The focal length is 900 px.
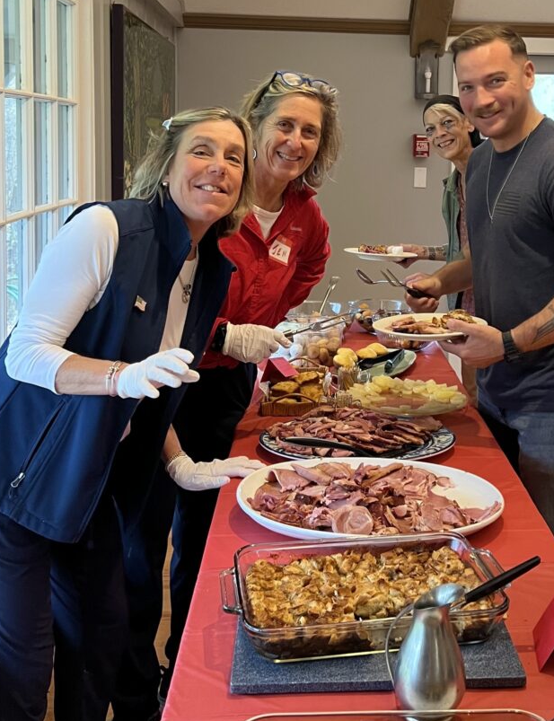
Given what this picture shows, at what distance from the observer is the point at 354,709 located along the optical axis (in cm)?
100

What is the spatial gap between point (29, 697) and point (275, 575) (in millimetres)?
692

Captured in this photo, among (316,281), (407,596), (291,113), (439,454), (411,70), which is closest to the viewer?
(407,596)

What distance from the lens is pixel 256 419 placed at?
2218 millimetres

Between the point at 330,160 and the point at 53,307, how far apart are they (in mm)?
1194

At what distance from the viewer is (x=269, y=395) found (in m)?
2.29

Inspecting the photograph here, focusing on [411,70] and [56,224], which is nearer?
[56,224]

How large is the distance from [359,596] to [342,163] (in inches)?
190

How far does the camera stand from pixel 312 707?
1.01 meters

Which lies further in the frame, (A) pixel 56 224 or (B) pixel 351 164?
(B) pixel 351 164

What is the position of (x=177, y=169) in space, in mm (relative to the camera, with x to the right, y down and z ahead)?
(-187, -360, 1698)

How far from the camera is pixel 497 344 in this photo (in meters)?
1.97

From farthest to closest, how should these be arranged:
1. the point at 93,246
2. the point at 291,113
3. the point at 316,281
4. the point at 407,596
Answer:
the point at 316,281 > the point at 291,113 > the point at 93,246 > the point at 407,596

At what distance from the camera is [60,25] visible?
3100 millimetres

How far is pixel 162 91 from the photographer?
4702mm

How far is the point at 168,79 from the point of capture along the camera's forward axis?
4.92 metres

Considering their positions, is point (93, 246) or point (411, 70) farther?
point (411, 70)

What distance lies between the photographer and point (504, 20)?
18.4 feet

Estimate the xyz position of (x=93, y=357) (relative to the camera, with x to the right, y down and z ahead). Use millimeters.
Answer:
(-315, -5, 1554)

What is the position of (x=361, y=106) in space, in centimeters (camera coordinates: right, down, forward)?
(53, -159, 564)

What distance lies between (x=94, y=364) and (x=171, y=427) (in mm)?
636

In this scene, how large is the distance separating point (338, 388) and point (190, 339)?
70 cm

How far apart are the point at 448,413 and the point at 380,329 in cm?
27
